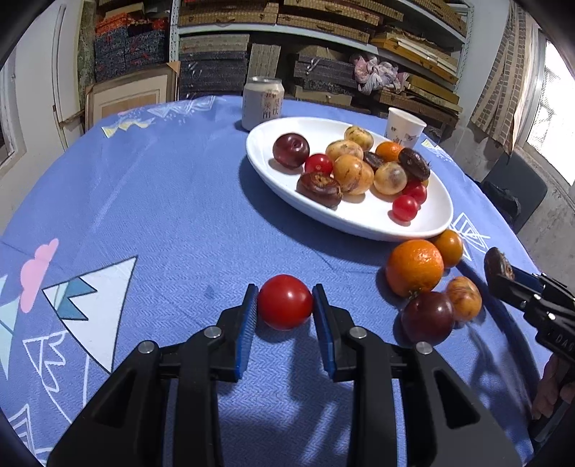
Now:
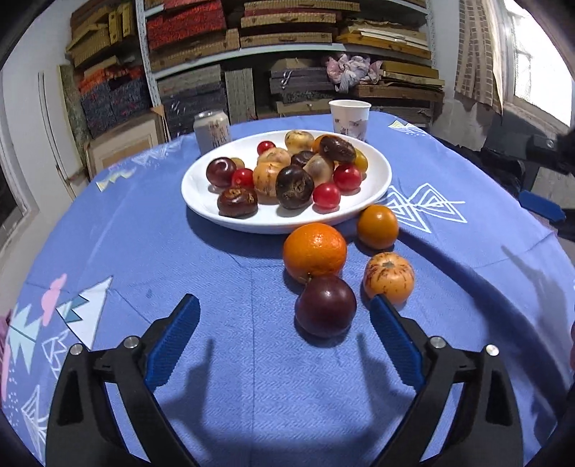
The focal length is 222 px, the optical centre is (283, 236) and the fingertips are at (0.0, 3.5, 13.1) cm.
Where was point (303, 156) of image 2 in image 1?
[372, 158]
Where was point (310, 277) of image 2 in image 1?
[416, 292]
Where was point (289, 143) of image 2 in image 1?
[352, 138]
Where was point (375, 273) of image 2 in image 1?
[466, 295]
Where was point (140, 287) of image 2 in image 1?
[192, 282]
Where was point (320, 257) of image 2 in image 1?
[429, 274]
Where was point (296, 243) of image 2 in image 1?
[407, 256]
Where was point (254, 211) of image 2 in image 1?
[336, 206]
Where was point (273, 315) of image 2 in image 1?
[376, 326]
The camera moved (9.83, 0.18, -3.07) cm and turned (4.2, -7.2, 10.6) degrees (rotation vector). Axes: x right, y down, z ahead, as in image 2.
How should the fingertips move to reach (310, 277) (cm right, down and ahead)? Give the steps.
In image 1: (416, 292)
Lens distortion: too large to triangulate
Depth by eye ~ 14.6 cm
Right of the camera = (x - centre x) * depth / focal length = (310 - 283) * 14.6 / 222 = 1.8 cm
Down from the camera = (y - centre y) * depth / focal length = (277 - 236) * 14.6 / 222 = 2.7 cm
Offset = (right, down, depth) - fingertips = (1.8, 2.7, 14.6) - (0.0, 3.5, 13.1) = (1.8, -0.8, 1.5) cm
Would closing now pinch that exact spot? no
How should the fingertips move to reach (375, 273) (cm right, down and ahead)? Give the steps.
In image 1: (466, 295)
Lens distortion: too large to triangulate
Depth by eye ~ 13.6 cm
Right of the camera ~ 6.0 cm
Down from the camera ~ 2.5 cm
Offset = (right, down, depth) - fingertips = (6.0, 2.5, 13.6) - (0.0, 3.5, 13.1) = (6.0, -1.0, 0.5) cm
Would closing now pinch that exact spot? no
